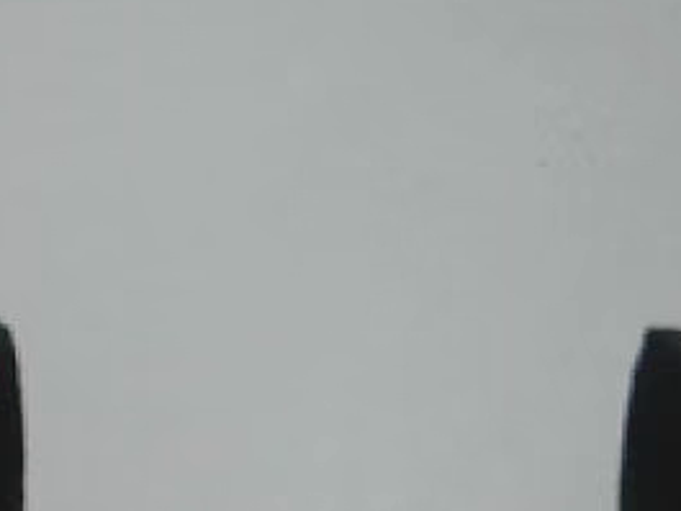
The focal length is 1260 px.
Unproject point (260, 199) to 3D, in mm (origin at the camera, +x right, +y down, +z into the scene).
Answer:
(-27, -19, 435)

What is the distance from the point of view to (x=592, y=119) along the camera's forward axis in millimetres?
446

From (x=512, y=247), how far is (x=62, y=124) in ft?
0.562

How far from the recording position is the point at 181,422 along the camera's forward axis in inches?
15.24

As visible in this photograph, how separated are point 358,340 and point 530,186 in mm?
83

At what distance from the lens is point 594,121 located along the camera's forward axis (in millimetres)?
445

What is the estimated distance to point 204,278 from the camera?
417 mm

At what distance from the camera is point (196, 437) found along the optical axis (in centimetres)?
38.4

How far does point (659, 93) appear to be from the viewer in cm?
45.0

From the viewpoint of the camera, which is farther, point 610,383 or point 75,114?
point 75,114

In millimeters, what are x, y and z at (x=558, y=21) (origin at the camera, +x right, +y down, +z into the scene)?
(83, -89, 476)

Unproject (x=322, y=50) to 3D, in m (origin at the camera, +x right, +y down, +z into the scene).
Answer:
(-0.007, -0.078, 0.475)

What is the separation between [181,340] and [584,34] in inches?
7.55

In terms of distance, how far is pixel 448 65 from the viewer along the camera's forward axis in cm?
46.6

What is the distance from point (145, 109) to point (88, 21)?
0.185 ft

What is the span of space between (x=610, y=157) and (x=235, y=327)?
0.141 meters

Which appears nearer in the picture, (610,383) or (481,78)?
(610,383)

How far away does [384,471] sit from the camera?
0.374m

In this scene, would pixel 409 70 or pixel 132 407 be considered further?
pixel 409 70

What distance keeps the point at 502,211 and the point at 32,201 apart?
0.536ft

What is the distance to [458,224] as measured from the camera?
423mm
